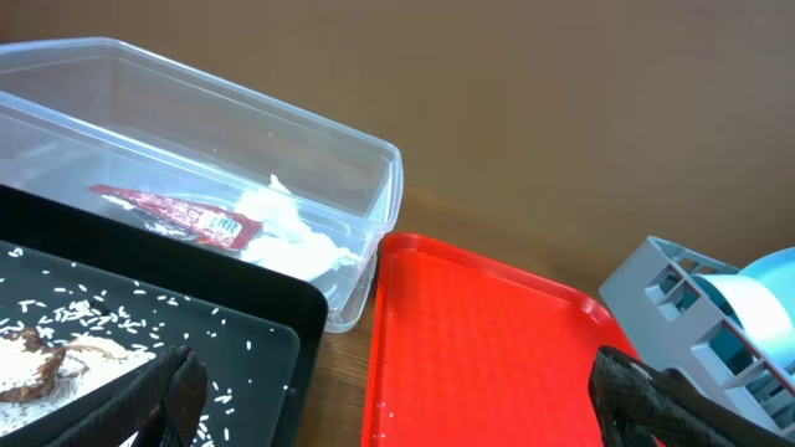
TCP lateral offset to the black tray at pixel (271, 306) ... left 10 centimeters
the red wrapper left-right offset relative to the gripper ... left 16 centimeters
fingertip advance needed to reach the red wrapper ... 21 centimeters
TCP approach distance the black tray at pixel (271, 306) ... 18 centimeters
